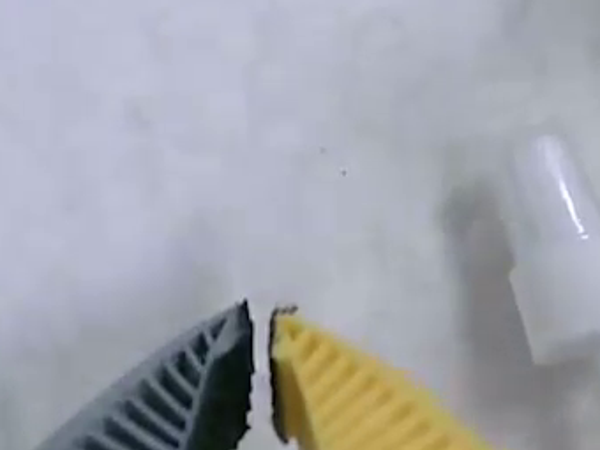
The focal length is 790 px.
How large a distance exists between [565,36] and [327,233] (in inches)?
2.83

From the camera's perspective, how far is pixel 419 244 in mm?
163

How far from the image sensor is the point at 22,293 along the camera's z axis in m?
0.164

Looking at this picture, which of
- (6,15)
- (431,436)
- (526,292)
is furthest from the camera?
(6,15)

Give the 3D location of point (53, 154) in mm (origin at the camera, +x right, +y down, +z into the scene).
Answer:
(-54, -16, 175)

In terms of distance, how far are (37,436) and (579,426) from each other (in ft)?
0.332

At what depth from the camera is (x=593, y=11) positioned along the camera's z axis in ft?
0.592

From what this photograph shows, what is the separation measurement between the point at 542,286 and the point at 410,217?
2.9cm

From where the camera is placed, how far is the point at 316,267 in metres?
0.163

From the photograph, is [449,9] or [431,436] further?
[449,9]

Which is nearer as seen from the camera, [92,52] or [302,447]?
[302,447]

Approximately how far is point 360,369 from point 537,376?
0.056 metres

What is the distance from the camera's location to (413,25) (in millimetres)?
182

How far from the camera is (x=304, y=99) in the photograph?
177 mm

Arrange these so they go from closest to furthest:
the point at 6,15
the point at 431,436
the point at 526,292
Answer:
the point at 431,436 < the point at 526,292 < the point at 6,15

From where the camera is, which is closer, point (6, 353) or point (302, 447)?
point (302, 447)

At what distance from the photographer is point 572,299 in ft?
0.500

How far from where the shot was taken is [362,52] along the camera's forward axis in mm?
180

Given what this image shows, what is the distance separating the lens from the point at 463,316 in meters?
0.158

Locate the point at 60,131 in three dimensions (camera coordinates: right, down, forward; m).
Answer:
(-0.053, -0.021, 0.177)

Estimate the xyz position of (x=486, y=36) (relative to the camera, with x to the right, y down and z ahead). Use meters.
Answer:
(0.043, -0.043, 0.180)

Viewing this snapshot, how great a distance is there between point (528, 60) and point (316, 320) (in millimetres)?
76
